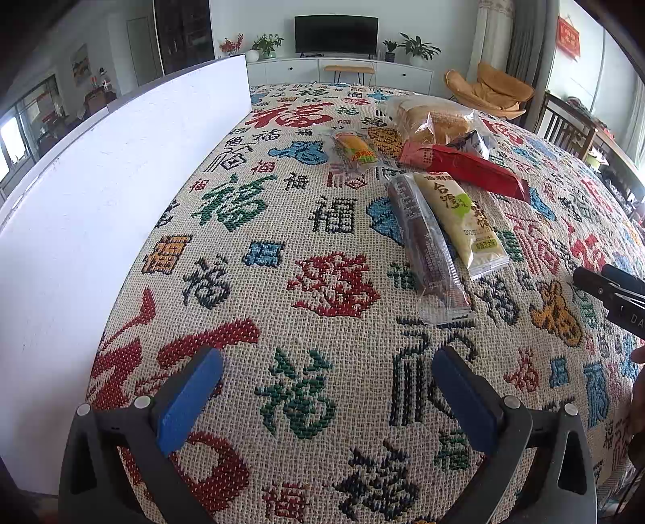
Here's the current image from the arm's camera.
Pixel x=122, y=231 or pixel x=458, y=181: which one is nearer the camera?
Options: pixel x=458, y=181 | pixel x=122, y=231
pixel x=122, y=231

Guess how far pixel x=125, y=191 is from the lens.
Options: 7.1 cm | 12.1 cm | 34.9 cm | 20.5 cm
12.1 cm

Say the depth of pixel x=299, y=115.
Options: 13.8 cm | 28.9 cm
28.9 cm

